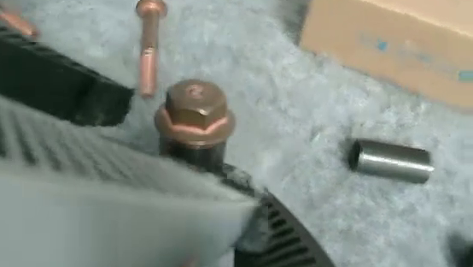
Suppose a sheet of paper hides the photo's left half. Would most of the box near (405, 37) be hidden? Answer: no
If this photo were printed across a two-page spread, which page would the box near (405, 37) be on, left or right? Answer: right
